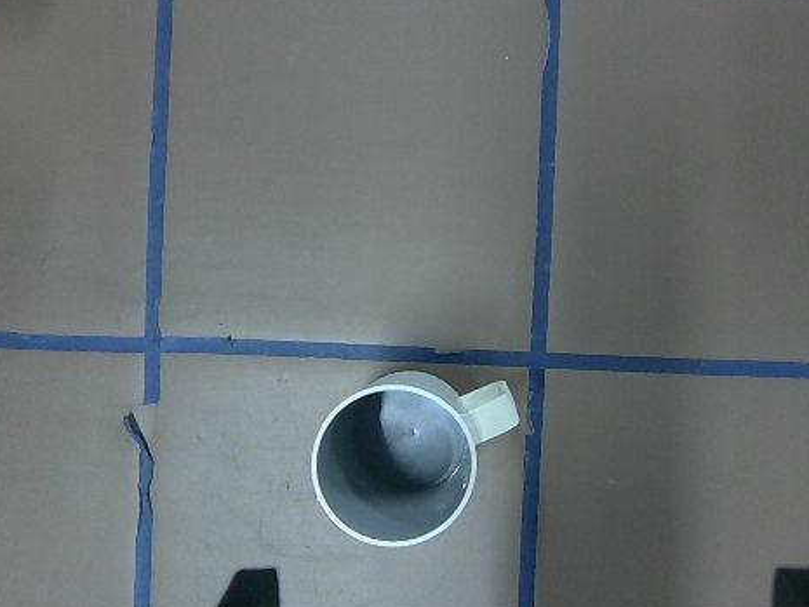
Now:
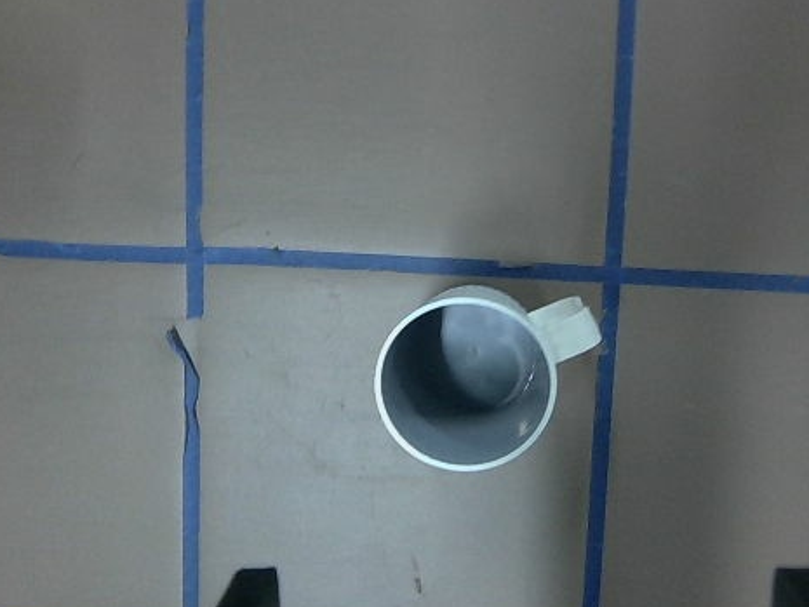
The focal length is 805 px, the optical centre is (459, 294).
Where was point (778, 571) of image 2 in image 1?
on the gripper
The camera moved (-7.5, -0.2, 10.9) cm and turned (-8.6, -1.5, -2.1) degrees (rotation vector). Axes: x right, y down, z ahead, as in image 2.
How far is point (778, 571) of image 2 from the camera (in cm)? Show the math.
Same point in image 1: it moves with the camera, so can't triangulate
Depth ≈ 14.5 cm
